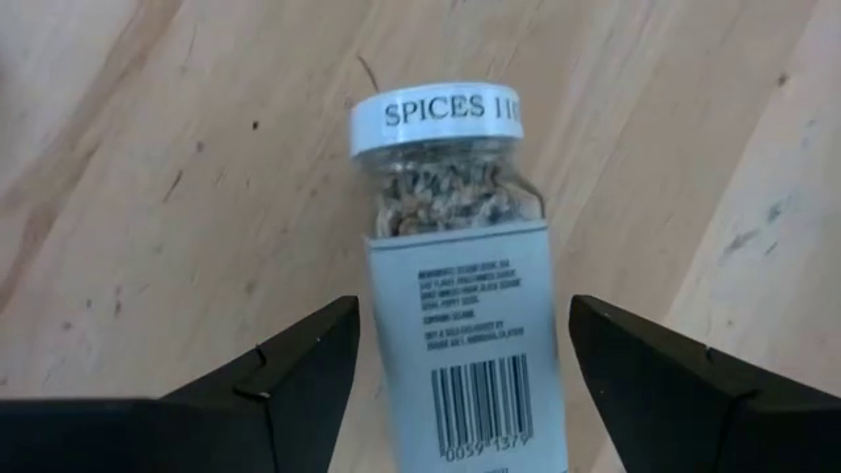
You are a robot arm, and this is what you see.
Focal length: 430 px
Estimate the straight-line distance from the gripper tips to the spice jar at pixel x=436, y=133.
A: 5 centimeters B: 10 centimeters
A
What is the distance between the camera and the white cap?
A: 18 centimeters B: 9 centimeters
B
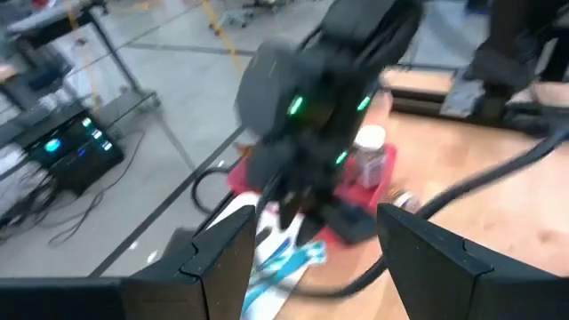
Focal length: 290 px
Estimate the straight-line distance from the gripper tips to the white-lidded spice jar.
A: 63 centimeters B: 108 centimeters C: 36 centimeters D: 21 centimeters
C
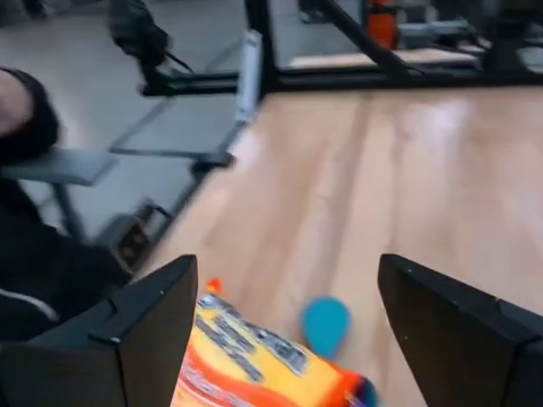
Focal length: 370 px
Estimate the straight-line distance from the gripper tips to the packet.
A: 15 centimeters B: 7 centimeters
A
